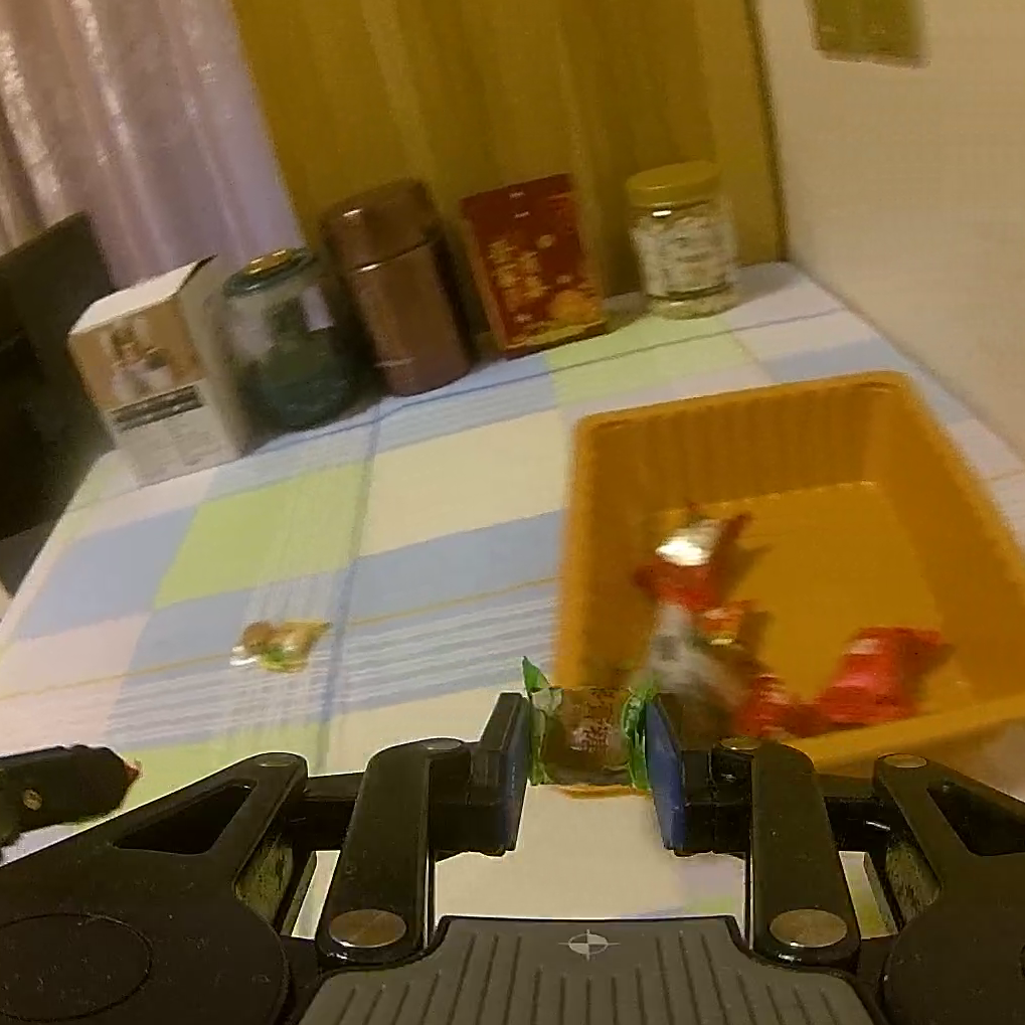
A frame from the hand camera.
Tell me how wide the brown canister is.
A. 13.3 cm
B. 9.1 cm
C. 4.2 cm
D. 6.2 cm
B. 9.1 cm
Which object has the greater depth, the orange basket located at (876, 522) or the white box located at (149, 345)?
A. the orange basket
B. the white box
B. the white box
